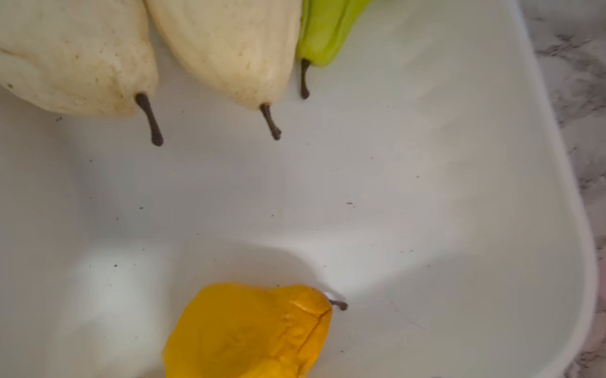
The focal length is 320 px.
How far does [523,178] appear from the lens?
178 millimetres

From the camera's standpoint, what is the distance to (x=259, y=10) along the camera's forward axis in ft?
0.436

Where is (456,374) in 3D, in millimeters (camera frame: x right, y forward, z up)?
(77, 163, -88)

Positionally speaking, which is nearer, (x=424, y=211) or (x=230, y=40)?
(x=230, y=40)

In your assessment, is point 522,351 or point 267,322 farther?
point 522,351

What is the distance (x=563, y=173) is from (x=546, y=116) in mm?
27

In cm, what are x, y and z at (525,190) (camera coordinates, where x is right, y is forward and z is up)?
(11.5, 17.8, -0.1)

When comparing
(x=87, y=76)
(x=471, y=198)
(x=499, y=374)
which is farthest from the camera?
(x=471, y=198)

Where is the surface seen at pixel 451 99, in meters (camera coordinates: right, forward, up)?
(0.085, 0.199, 0.048)

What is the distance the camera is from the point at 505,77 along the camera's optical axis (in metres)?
0.173

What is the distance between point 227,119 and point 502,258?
0.176 meters

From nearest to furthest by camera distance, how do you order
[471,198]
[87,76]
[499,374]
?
[87,76] → [499,374] → [471,198]

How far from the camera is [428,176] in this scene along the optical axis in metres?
0.224

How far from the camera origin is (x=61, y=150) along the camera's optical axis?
0.159 m

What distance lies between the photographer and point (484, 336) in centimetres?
17.9

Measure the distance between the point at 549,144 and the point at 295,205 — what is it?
128 mm

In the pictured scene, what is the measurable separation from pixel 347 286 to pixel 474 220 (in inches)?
3.45

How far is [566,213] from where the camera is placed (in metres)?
0.164

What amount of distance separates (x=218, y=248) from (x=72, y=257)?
7.3 cm

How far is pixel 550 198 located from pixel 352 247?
0.332 ft

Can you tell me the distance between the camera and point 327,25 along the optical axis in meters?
0.166

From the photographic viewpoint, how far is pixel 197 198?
0.578 ft

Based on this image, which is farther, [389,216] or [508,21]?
[389,216]
